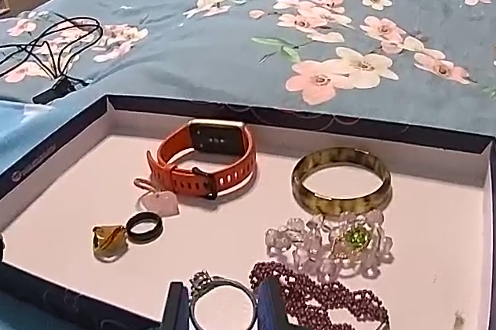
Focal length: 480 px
A grasp on the orange watch requires a jaw opening of about 7.0 centimeters.
